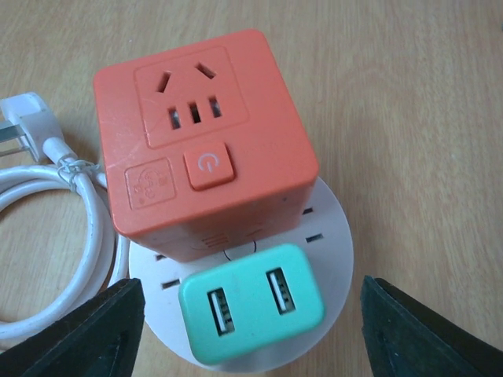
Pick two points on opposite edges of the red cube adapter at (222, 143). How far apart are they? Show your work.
Physical size ≈ 5.7 cm
Edge pixels: (106, 174), (301, 123)
Size in pixels = √((301 - 106)² + (174 - 123)²) = 202 px
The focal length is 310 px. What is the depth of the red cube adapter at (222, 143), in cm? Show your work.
Depth = focal length · physical size / size in pixels = 310 · 5.7 / 202 = 8.7 cm
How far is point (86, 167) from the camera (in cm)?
16.5
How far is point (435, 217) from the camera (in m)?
0.17
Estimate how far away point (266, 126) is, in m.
0.09
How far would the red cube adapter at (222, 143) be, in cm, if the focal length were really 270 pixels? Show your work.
Depth = focal length · physical size / size in pixels = 270 · 5.7 / 202 = 7.6 cm
